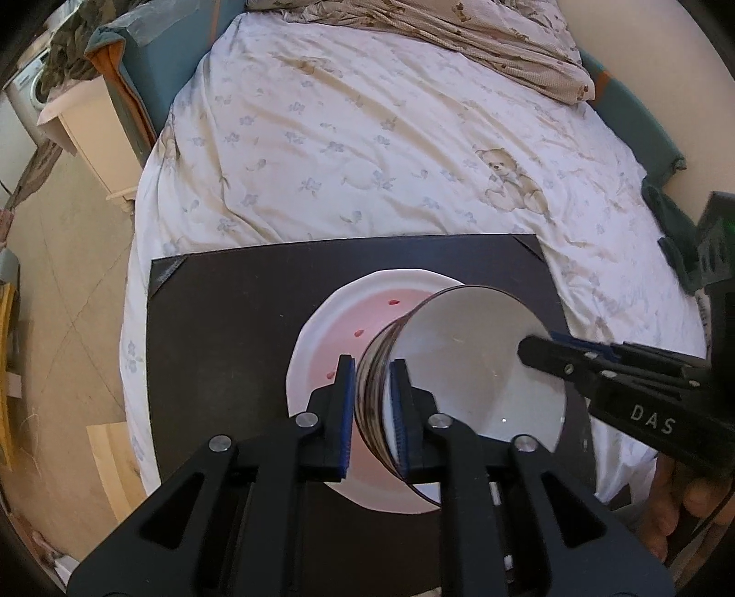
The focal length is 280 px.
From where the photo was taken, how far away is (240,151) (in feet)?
1.00

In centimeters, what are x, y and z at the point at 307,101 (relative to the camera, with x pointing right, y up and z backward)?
(-9.7, 30.1, -35.7)

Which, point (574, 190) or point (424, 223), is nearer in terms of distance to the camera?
point (424, 223)

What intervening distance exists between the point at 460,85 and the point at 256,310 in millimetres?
587

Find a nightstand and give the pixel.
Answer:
[93,132]

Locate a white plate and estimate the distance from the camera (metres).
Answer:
[330, 329], 0.212 metres

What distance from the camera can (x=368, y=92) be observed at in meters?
0.39

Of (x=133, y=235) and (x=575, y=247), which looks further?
(x=575, y=247)

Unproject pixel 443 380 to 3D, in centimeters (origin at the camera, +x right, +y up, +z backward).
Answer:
(3.8, -4.4, -13.8)

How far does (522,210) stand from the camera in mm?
360

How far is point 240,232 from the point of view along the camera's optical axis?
26.7 cm

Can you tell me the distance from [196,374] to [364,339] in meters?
0.15

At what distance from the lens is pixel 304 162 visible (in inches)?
12.50

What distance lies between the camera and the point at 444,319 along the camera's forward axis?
137 millimetres

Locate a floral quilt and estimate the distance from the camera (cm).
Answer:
[368,138], 35.3 cm

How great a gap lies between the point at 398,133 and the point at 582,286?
13.65 inches

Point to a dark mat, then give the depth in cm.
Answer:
[230,322], 23.4 cm

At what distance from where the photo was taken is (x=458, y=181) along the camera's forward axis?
1.168 feet

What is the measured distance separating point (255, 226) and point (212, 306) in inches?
3.73

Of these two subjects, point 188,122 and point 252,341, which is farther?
point 188,122

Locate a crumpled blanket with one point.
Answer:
(437, 37)

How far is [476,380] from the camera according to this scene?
0.461 feet
